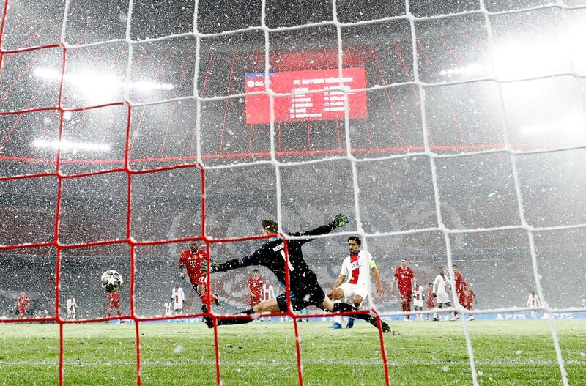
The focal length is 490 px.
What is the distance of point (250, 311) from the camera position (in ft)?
15.6

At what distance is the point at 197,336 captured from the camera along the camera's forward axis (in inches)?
271

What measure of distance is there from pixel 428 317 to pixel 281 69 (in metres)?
12.7

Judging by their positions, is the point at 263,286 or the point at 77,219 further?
the point at 77,219

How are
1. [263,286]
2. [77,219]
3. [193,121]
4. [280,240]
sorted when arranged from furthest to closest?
[193,121], [77,219], [263,286], [280,240]

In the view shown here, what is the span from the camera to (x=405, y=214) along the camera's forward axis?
17547mm

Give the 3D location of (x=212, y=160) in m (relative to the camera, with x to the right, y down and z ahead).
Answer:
(-3.32, -1.34, 20.47)

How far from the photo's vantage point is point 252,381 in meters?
3.42

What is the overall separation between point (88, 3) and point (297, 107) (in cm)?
886

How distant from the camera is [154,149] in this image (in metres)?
20.3

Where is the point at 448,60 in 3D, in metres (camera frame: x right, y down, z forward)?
(6.31, -5.37, 20.02)

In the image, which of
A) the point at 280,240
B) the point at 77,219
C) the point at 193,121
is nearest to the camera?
the point at 280,240

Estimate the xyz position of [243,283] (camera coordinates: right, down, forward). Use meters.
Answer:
(-1.70, 3.10, 16.98)

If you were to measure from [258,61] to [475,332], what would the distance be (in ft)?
57.2

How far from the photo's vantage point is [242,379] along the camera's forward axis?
3.52 meters

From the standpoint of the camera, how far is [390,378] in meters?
3.46

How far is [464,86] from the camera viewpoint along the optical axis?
20203 mm

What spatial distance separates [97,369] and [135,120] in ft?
59.8

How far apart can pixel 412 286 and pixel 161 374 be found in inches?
341

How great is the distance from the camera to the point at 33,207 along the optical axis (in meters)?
17.4

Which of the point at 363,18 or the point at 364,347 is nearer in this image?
the point at 364,347

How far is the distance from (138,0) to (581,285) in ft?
61.8
